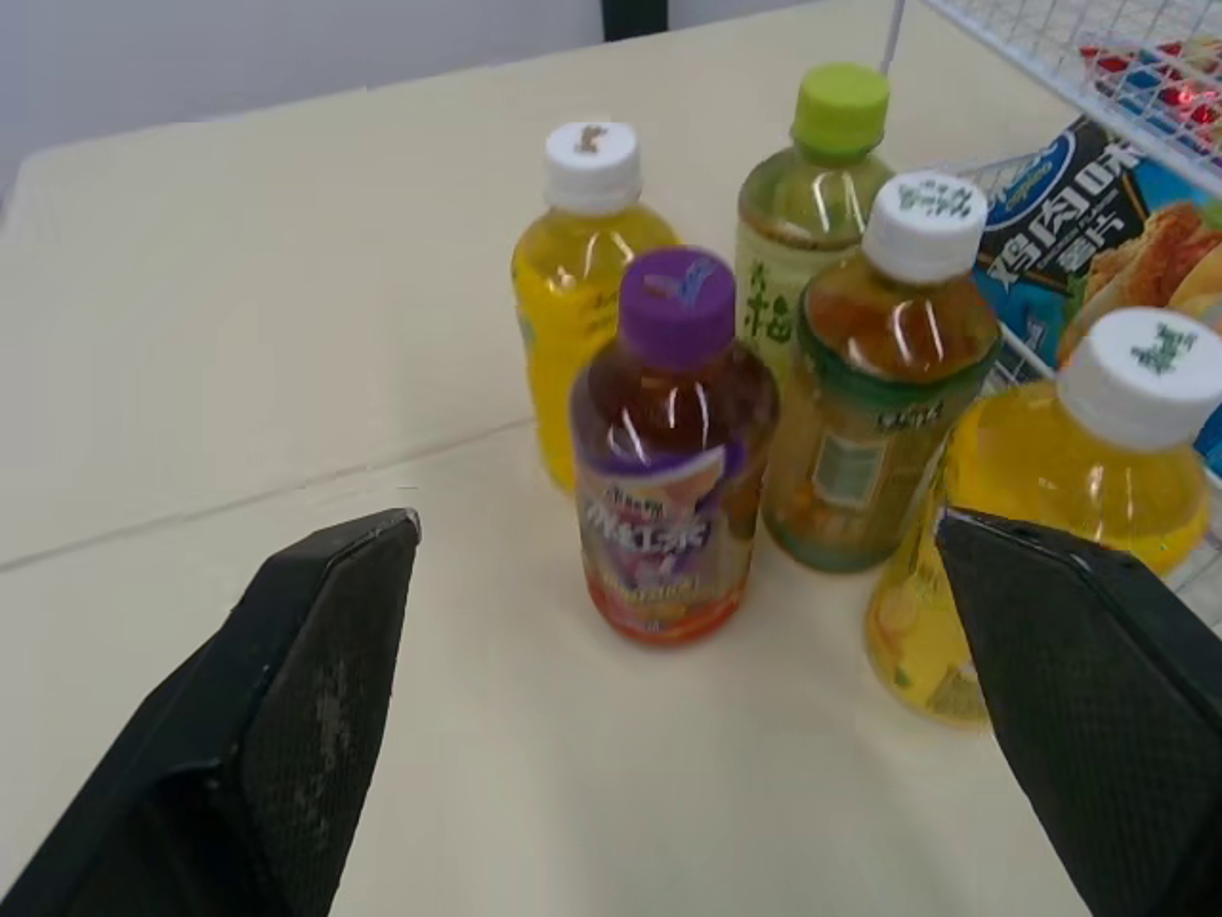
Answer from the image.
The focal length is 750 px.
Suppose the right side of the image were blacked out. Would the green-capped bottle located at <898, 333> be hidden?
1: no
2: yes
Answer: 2
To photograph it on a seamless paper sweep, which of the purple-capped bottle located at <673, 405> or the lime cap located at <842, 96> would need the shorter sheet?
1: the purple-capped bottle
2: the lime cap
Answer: 2
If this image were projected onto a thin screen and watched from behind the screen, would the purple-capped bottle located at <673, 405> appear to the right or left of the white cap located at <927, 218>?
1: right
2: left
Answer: 1
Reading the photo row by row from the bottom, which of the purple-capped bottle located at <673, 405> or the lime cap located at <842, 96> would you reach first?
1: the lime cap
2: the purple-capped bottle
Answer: 2
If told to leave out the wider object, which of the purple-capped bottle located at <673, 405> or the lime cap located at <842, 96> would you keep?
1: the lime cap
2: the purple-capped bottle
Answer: 1
